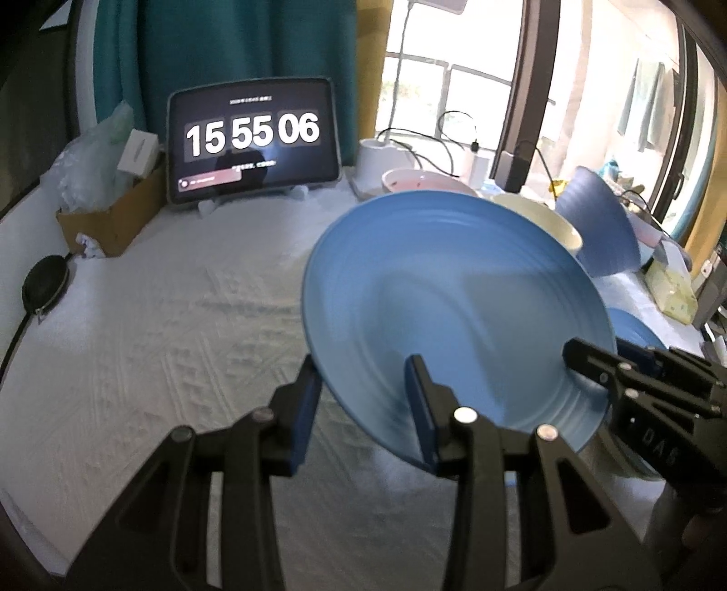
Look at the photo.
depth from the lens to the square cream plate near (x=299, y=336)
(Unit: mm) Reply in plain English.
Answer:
The camera can't see the square cream plate from here.
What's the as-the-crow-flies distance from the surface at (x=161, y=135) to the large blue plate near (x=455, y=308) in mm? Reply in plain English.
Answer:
From the surface at (x=161, y=135) to the large blue plate near (x=455, y=308) it is 517 mm.
